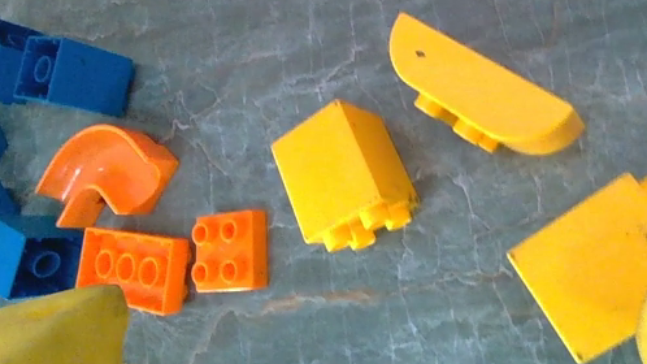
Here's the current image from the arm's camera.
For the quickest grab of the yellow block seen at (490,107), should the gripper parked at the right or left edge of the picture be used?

Right.

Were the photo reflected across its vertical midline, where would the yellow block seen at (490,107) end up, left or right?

Left.

